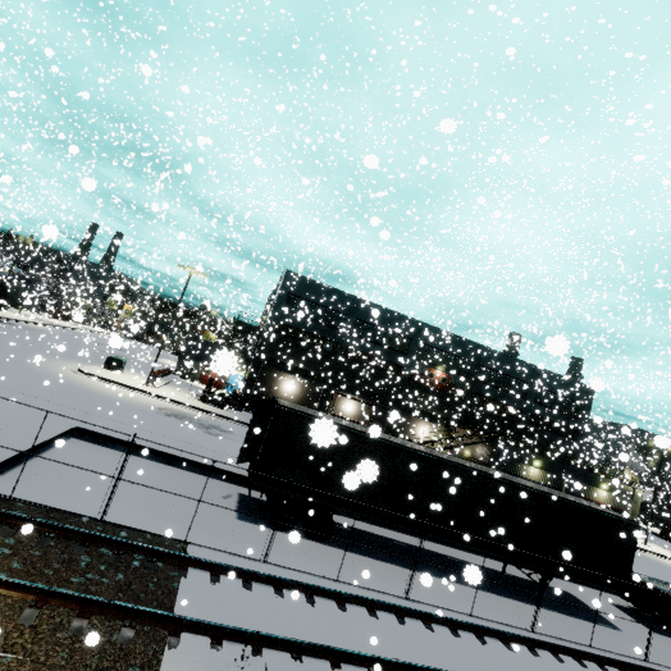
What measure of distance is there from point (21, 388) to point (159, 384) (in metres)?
15.8

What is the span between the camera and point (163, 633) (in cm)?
697

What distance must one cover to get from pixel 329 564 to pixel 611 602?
1479 centimetres

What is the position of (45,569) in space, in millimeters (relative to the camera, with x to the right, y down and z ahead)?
(-5244, 4204, 7445)

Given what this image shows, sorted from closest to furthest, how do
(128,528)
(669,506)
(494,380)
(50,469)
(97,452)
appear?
(128,528) → (50,469) → (97,452) → (494,380) → (669,506)

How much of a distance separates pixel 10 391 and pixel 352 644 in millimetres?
17428

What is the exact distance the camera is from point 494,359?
164 ft

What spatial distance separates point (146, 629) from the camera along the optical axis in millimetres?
6913

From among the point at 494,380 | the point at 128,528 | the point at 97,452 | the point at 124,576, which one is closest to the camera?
the point at 124,576

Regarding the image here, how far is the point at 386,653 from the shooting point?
876 centimetres

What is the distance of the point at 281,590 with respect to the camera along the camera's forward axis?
9546 mm

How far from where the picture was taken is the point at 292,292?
44192 millimetres

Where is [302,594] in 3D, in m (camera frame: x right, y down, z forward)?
(-0.78, 5.95, 9.80)

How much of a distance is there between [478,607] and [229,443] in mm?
14931

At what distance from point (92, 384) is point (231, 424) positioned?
959cm

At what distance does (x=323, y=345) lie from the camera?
44.8 m

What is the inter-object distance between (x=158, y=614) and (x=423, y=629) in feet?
21.1

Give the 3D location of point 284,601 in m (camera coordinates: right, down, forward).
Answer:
(-1.13, 5.77, 9.27)

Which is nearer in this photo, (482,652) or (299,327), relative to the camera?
(482,652)

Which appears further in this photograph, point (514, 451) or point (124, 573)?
point (514, 451)

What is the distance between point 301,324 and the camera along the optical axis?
44.3 m

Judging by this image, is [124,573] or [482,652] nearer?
[124,573]

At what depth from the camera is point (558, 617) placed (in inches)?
624
